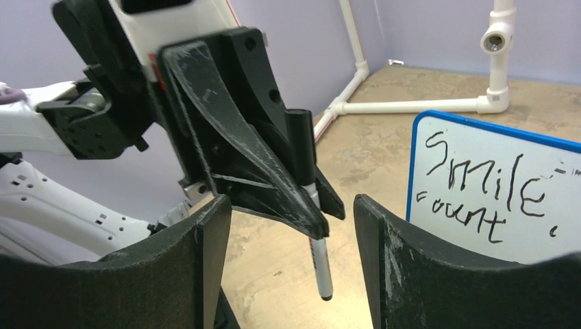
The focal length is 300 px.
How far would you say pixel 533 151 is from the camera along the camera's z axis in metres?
0.22

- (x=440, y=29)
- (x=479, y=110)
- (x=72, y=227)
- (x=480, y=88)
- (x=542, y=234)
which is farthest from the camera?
(x=440, y=29)

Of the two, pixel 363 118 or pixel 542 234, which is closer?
pixel 542 234

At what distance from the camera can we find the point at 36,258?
2.022 feet

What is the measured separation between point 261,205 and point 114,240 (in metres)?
0.33

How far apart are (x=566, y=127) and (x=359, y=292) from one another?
0.42 meters

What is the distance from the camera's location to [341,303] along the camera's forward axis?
407 mm

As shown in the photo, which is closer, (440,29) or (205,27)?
(205,27)

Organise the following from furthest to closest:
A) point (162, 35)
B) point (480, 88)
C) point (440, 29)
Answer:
1. point (440, 29)
2. point (480, 88)
3. point (162, 35)

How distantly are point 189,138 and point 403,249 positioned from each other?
14.3 centimetres

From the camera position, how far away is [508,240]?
0.26m

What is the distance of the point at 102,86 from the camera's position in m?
0.23

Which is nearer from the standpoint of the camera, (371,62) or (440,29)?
(440,29)

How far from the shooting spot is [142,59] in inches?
6.38

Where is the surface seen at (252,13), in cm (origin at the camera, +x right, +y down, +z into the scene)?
(-9.9, -35.3, 67.3)

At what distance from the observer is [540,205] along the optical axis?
8.96 inches

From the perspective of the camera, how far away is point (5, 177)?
35.7 centimetres

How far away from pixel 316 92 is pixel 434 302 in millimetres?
814

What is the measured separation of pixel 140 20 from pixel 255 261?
0.45 meters

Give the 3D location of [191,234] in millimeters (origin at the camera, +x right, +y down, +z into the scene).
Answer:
(-33, 21, 95)

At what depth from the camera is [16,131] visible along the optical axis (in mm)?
272

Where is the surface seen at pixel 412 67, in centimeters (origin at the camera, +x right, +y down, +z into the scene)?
(32.7, -28.3, 82.9)
